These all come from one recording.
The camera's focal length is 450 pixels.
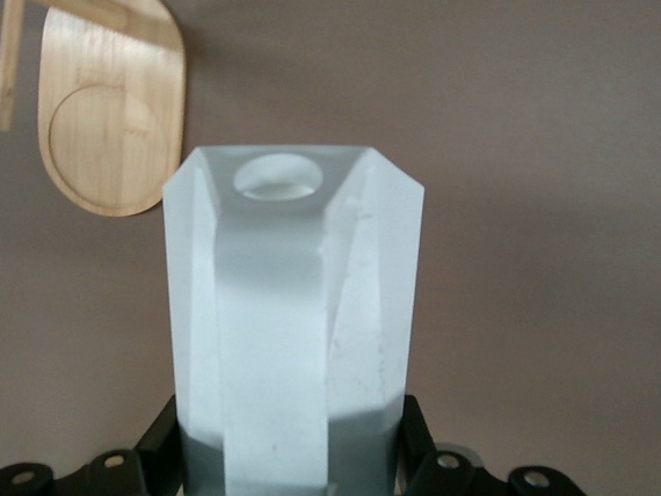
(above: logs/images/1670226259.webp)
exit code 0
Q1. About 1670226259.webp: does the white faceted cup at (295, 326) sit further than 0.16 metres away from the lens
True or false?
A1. False.

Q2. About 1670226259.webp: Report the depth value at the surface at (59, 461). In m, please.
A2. 0.56

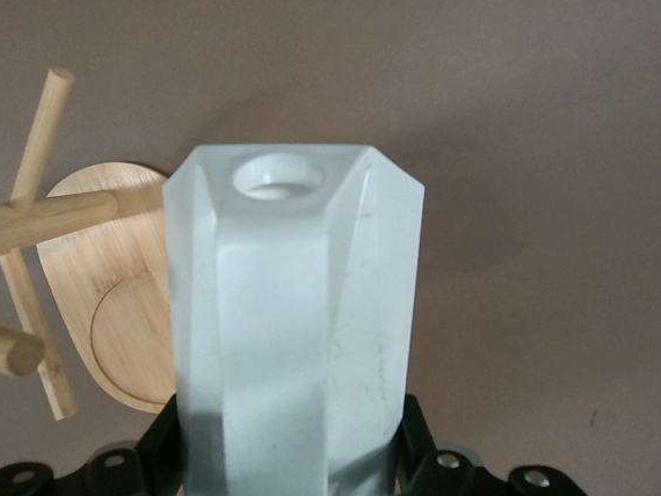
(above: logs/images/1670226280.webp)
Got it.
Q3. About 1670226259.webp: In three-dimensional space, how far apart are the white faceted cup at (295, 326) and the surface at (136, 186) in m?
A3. 0.42

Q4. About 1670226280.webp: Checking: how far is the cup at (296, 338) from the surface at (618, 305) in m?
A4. 0.44

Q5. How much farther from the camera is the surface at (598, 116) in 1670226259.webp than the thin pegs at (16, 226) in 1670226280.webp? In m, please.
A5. 0.23

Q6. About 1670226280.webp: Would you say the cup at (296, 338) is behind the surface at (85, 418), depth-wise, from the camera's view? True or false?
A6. False.

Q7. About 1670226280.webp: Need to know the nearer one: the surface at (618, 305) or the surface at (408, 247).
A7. surface at (408, 247)

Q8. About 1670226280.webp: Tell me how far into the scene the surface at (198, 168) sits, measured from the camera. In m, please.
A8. 0.11

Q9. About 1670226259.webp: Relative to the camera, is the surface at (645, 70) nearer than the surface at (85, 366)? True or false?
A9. True.

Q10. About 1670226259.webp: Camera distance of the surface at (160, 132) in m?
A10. 0.44

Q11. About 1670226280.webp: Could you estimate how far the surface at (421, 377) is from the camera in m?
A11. 0.42

